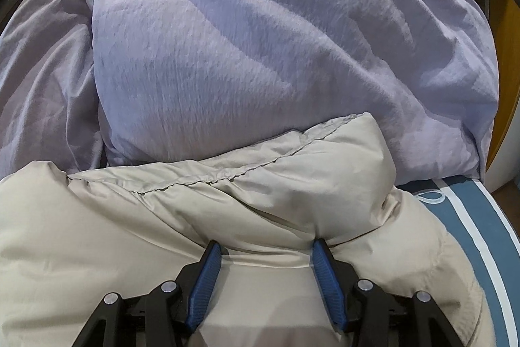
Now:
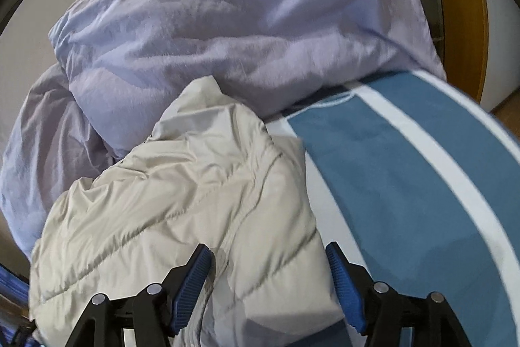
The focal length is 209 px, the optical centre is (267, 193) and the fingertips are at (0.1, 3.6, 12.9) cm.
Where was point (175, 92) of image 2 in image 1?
[307, 102]
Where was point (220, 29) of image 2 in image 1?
[390, 53]
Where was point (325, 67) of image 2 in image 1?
[444, 162]
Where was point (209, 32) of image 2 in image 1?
[383, 49]
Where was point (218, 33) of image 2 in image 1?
[387, 57]
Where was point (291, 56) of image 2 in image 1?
[426, 135]
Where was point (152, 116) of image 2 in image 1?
[235, 116]
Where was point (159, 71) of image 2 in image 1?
[305, 47]
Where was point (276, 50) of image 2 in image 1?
[418, 118]
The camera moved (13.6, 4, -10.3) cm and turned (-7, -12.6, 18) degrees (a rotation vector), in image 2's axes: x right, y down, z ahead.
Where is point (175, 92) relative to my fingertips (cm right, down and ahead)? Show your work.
Same point in image 1: (307, 102)
Lens distortion: too large to triangulate
Depth ≈ 20.7 cm
Right of the camera ≈ -10.8 cm
Down from the camera ≈ -11.8 cm
From the fingertips = (right, down, depth) − fingertips = (-10.8, -11.8, 20.7) − (0.1, 3.6, 12.9) = (-10.9, -15.4, 7.8) cm
Is that point where the fingertips would close? no
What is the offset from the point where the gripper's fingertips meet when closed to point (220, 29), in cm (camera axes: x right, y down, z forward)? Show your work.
Same point in image 1: (390, 53)
Lens distortion: too large to triangulate
Depth ≈ 18.3 cm
Right of the camera ≈ -5.6 cm
Down from the camera ≈ -19.2 cm
From the fingertips = (right, down, depth) − fingertips = (-5.6, -19.2, 18.3) − (0.1, 3.6, 12.9) = (-5.7, -22.8, 5.4) cm
Is that point where the fingertips would close? no
